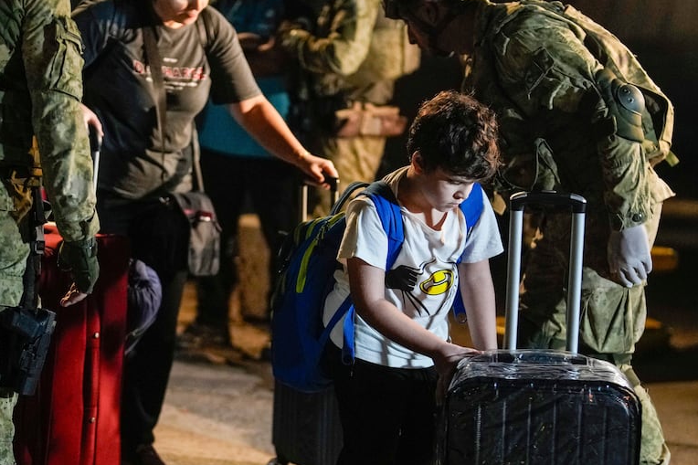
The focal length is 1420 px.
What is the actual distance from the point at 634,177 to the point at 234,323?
3.77 metres

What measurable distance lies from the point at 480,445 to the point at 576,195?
68 cm

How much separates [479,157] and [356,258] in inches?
15.5

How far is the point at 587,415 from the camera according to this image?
3398 mm

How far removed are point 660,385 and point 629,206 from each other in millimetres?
2993

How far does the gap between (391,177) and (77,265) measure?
0.87 m

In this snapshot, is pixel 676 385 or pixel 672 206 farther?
pixel 672 206

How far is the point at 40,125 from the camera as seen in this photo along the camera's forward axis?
338 cm

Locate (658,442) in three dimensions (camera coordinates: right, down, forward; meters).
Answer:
(0.88, 0.60, 4.11)

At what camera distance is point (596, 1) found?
29.3 feet

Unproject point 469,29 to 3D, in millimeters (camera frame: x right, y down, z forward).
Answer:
(343, -581, 4152)

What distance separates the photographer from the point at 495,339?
3920 mm

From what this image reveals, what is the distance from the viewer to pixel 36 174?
144 inches

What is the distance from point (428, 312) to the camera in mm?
3787

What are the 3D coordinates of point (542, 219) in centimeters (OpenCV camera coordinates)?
(57, -4, 424)

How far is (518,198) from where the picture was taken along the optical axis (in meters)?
3.55

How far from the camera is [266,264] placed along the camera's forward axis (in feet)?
24.8

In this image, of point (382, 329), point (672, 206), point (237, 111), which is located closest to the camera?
point (382, 329)

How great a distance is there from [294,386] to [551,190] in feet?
3.00

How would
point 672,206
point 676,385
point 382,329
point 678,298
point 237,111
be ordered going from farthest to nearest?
1. point 672,206
2. point 678,298
3. point 676,385
4. point 237,111
5. point 382,329

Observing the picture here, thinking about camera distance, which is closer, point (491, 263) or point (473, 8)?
point (473, 8)

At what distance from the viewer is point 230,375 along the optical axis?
659 cm

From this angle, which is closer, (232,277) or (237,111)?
(237,111)
